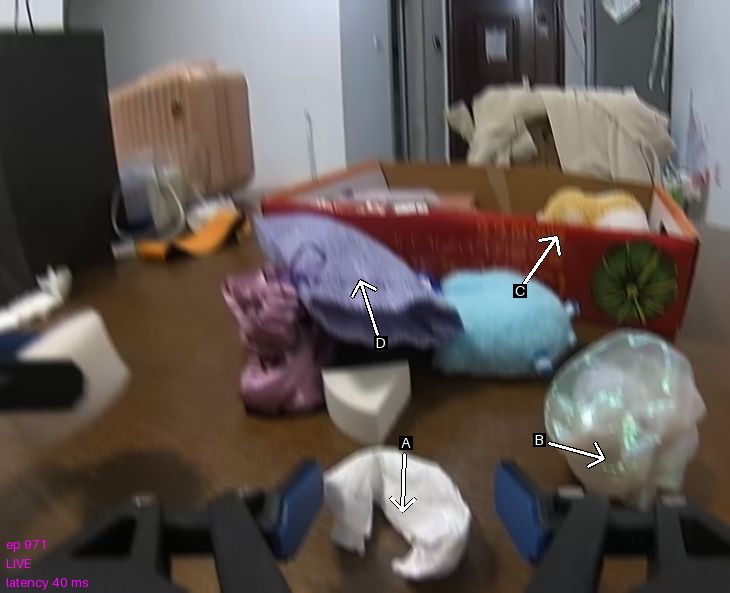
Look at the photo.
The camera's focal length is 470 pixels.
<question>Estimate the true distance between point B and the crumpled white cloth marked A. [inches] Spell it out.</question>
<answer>Three inches</answer>
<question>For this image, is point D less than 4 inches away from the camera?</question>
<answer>No</answer>
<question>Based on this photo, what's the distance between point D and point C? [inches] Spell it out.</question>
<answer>Five inches</answer>
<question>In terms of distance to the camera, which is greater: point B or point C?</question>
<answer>Point C</answer>
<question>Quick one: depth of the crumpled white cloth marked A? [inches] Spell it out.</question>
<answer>Six inches</answer>
